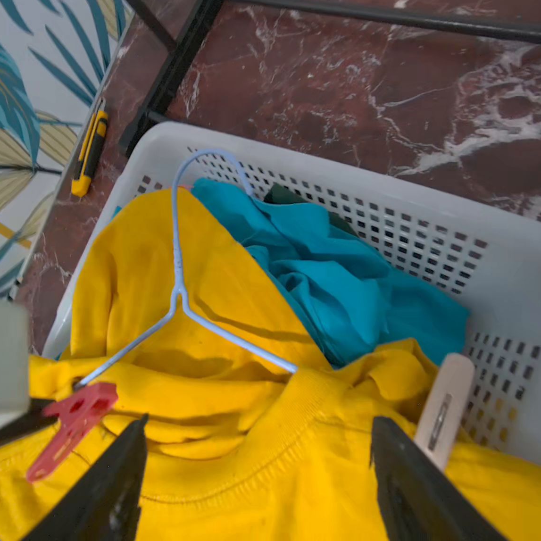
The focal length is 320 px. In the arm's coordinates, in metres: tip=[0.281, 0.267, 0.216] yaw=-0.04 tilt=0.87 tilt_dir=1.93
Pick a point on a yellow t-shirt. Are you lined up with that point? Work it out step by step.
Yellow t-shirt: pixel (258, 437)
Spot straight below the gripper: (319, 408)
Offset right in the picture ≈ -0.032 m
Offset up in the picture ≈ -0.014 m
Picture right, in the arm's axes = (cos(yaw), sin(yaw)) = (cos(-0.04), sin(-0.04)) = (0.999, -0.040)
Picture up, in the arm's axes = (-sin(yaw), cos(yaw)) = (0.040, 0.999)
Move = offset right × picture right + offset up × picture up = -0.032 × (0.999, -0.040) + (-0.014) × (0.040, 0.999) = (-0.033, -0.013) m
New position = tip + move = (0.281, 0.267) + (-0.033, -0.013) = (0.248, 0.254) m
Distance to move = √((-0.033)² + (-0.013)²) = 0.035 m
Lined up (within 0.02 m)? 0.035 ≥ 0.02, so no
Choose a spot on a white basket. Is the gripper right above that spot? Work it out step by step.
White basket: pixel (525, 280)
Spot straight below the gripper: (319, 408)
Offset right in the picture ≈ 0.103 m
Offset up in the picture ≈ 0.059 m
Picture right, in the arm's axes = (cos(yaw), sin(yaw)) = (cos(-0.04), sin(-0.04)) = (0.999, -0.040)
Picture up, in the arm's axes = (-sin(yaw), cos(yaw)) = (0.040, 0.999)
Move = offset right × picture right + offset up × picture up = 0.103 × (0.999, -0.040) + 0.059 × (0.040, 0.999) = (0.105, 0.055) m
New position = tip + move = (0.281, 0.267) + (0.105, 0.055) = (0.386, 0.322) m
Distance to move = √(0.105² + 0.055²) = 0.119 m
Lined up (within 0.02 m)? 0.119 ≥ 0.02, so no
